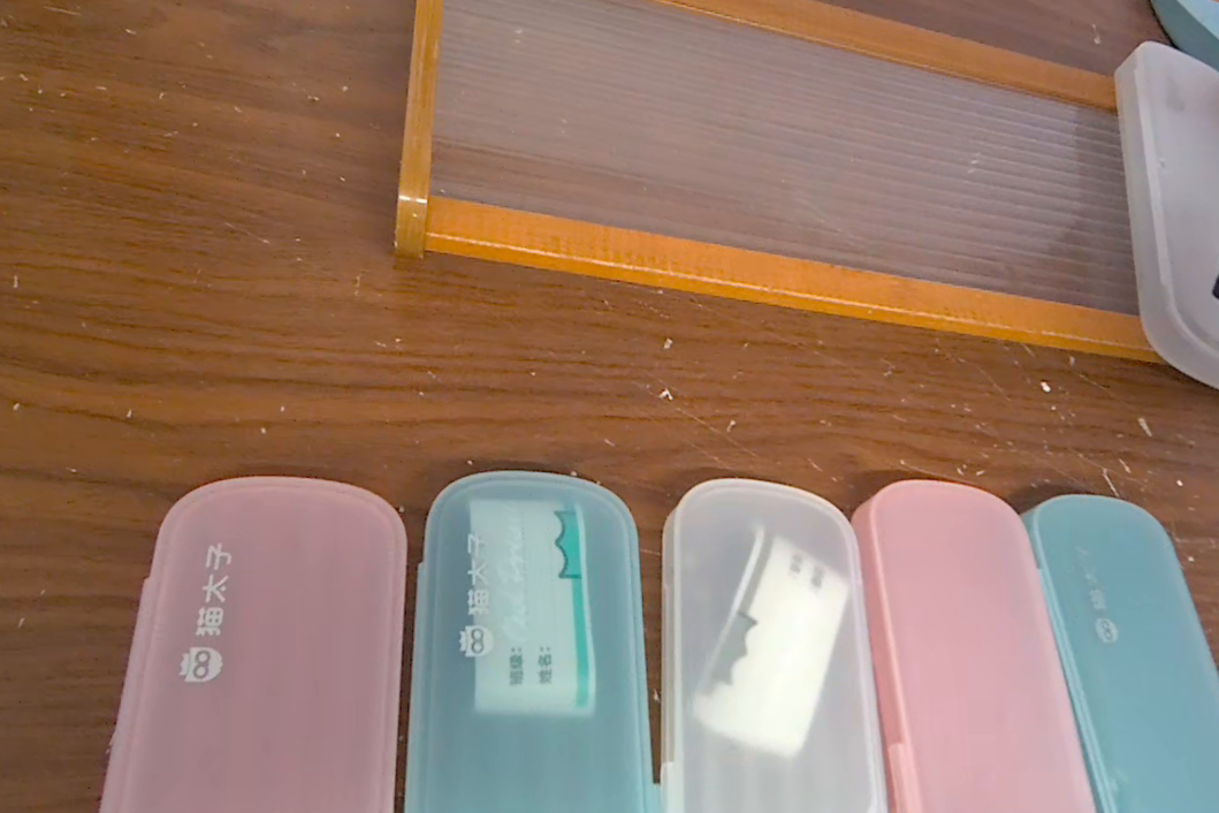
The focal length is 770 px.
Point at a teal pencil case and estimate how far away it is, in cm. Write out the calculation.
Location: (533, 800)
Edge pixels: (406, 760), (650, 760)
Size in pixels = 650 - 406 = 244 px
True size ≈ 7.5 cm
Depth = focal length × true size / size in pixels = 770 × 7.5 / 244 = 23.7 cm
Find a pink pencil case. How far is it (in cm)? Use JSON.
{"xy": [257, 723], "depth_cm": 22.0}
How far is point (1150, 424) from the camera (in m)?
0.40
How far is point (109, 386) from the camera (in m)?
0.27
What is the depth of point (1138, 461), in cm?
38.5
